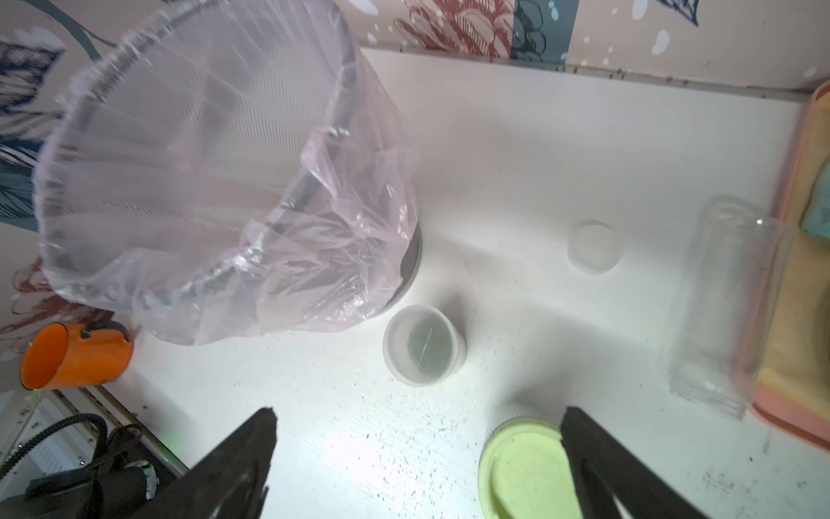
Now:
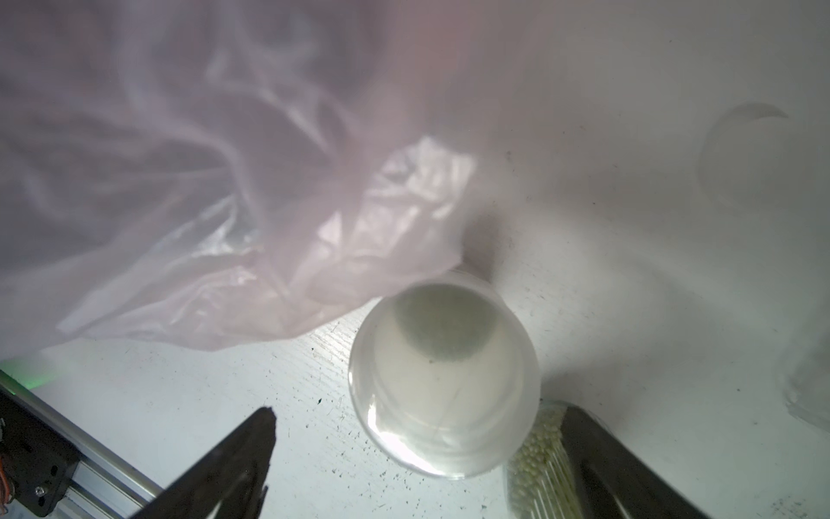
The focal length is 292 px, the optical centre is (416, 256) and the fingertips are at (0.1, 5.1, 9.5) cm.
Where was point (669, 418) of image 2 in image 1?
[602, 414]
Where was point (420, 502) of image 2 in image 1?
[442, 516]
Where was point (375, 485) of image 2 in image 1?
[409, 504]
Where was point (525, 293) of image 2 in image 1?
[488, 339]
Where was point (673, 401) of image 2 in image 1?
[601, 401]
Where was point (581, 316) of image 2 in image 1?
[526, 350]
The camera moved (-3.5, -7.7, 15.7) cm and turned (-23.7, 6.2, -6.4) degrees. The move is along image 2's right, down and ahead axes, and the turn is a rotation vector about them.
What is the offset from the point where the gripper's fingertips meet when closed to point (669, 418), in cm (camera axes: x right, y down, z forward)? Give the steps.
Same point in image 1: (602, 414)
Lens distortion: small
With the camera's turn undone = (602, 414) rotated by (23.7, -6.2, 6.4) degrees = (532, 290)
Shift in x = 532 − 669 = -137 px
Pixels from centre = 532 − 416 = 116 px
Depth = (focal length × move right − pixels from centre × move ahead) / shift = (292 × (-3.5) − 116 × 15.7) / (-137) = (-1022 − 1821.2) / (-137) = -2843.2 / (-137) = 20.8 cm
Right of the camera ≈ 18.1 cm
Down from the camera ≈ 10.9 cm
Offset = (right, down, depth) − fingertips = (18.1, 10.9, 20.8) − (0.1, 5.1, 9.5) = (18.0, 5.8, 11.3) cm
Would the fingertips close on that exact spot? no
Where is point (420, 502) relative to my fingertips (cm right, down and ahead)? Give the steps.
Same point in image 1: (442, 516)
Lens distortion: small
With the camera's turn undone = (442, 516) rotated by (23.7, -6.2, 6.4) degrees = (391, 350)
Shift in y = 350 − 502 = -152 px
Pixels from centre = 350 − 256 = 94 px
Depth = (focal length × move down − pixels from centre × move ahead) / shift = (292 × (-7.7) − 94 × 15.7) / (-152) = (-2248.4 − 1475.8) / (-152) = -3724.2 / (-152) = 24.5 cm
Right of the camera ≈ 0.3 cm
Down from the camera ≈ 19.3 cm
Offset = (right, down, depth) − fingertips = (0.3, 19.3, 24.5) − (0.1, 5.1, 9.5) = (0.2, 14.2, 15.0) cm
Would the fingertips close on that exact spot? no
